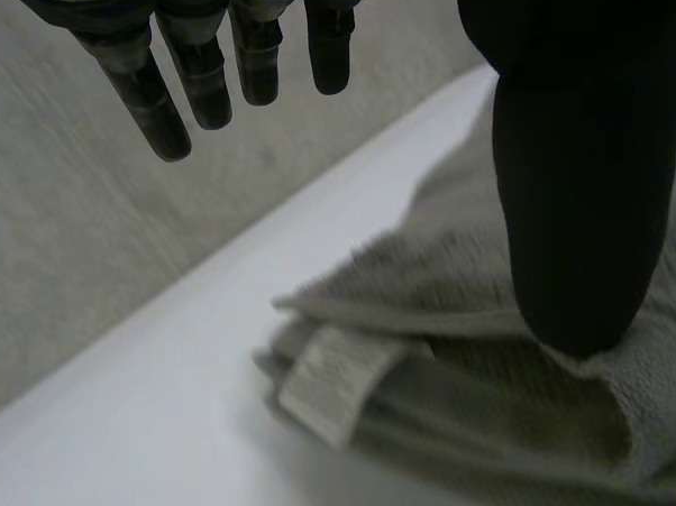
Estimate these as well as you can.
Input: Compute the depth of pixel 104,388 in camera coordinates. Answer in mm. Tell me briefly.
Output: About 385 mm.
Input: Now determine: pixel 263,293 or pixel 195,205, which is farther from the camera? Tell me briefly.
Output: Pixel 195,205.
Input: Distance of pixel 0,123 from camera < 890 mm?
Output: Yes.
